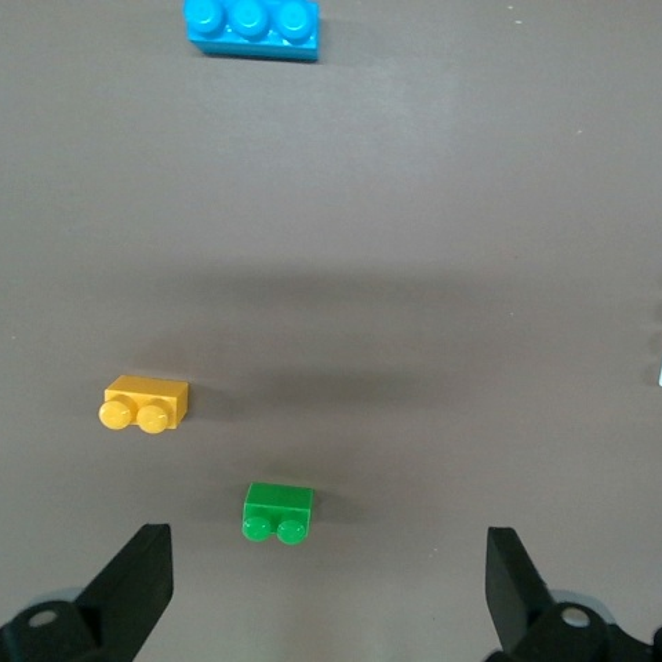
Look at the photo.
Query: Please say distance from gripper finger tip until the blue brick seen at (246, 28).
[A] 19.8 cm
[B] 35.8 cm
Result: B
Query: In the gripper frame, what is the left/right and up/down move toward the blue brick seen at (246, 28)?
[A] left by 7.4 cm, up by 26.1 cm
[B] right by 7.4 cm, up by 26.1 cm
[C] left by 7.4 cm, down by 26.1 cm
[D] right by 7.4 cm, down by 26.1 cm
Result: A
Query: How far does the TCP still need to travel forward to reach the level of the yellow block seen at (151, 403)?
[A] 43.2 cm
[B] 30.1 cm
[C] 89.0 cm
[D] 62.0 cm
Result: B
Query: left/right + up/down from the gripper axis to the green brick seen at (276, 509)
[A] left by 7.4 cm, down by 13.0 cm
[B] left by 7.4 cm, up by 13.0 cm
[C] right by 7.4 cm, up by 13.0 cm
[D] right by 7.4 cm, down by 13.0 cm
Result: A
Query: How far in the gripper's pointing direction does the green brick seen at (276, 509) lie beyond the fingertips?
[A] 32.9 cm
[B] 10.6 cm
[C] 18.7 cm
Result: A
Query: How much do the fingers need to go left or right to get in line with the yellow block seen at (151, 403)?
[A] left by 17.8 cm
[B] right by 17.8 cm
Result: A
